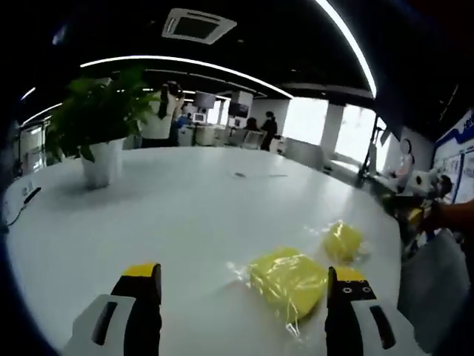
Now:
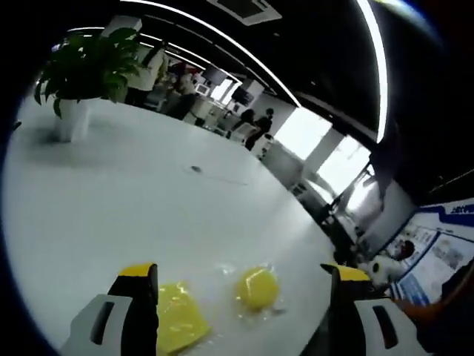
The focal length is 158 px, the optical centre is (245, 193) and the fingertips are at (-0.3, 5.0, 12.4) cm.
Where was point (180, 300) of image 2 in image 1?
[291, 261]
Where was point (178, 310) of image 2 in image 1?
[297, 268]
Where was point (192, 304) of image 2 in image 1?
[307, 259]
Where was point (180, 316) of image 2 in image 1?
[300, 273]
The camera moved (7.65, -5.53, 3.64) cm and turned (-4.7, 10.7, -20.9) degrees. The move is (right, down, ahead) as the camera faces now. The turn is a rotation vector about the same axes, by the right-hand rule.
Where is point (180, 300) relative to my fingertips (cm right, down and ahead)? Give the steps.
Same point in image 1: (291, 261)
Lens distortion: too large to triangulate
Depth by eye ≈ 14.7 cm
Right of the camera ≈ -7.9 cm
Down from the camera ≈ 13.0 cm
Offset = (right, down, depth) - fingertips = (-7.9, 13.0, 14.7) - (-0.3, 5.0, 12.4) = (-7.6, 8.0, 2.3) cm
Is that point where the fingertips would close? no
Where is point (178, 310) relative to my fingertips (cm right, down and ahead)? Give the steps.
Same point in image 1: (297, 268)
Lens distortion: too large to triangulate
Depth by eye ≈ 13.5 cm
Right of the camera ≈ -7.8 cm
Down from the camera ≈ 13.7 cm
Offset = (right, down, depth) - fingertips = (-7.8, 13.7, 13.5) - (-0.3, 5.0, 12.4) = (-7.5, 8.7, 1.1) cm
Is that point where the fingertips would close? no
